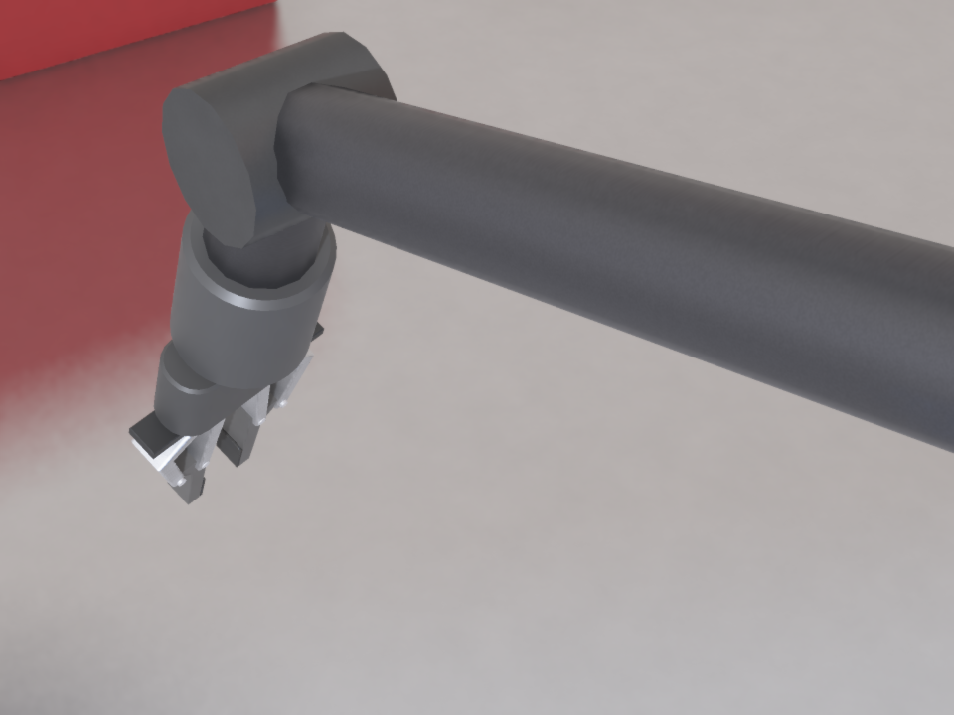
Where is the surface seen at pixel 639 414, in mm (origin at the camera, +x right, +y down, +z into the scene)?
(211, 74, 2048)

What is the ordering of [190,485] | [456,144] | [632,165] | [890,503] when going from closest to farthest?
1. [632,165]
2. [456,144]
3. [190,485]
4. [890,503]

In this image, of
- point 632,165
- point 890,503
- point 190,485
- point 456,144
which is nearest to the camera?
point 632,165

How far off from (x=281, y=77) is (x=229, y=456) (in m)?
0.328

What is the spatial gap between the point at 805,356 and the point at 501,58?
2.396m

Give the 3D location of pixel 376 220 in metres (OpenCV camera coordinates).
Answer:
(-0.032, -0.044, 0.506)

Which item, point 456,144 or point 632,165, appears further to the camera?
point 456,144

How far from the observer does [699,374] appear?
211.1cm

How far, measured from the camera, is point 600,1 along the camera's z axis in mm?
2884

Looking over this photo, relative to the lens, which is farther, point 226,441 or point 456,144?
point 226,441

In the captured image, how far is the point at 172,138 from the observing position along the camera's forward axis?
57.0cm

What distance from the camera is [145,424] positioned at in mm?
716

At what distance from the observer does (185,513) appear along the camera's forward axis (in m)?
1.894

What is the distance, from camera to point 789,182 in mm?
2460

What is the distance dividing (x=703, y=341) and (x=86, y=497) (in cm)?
160.1

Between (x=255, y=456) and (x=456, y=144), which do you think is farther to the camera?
(x=255, y=456)

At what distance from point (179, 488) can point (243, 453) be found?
0.038m

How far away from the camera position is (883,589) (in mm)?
1834

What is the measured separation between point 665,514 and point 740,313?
1.542 meters

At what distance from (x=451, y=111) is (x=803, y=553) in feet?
3.438

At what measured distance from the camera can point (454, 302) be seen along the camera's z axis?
221.3cm

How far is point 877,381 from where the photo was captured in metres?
0.367

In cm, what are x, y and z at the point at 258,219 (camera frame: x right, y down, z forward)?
(-7.5, -4.8, 54.6)
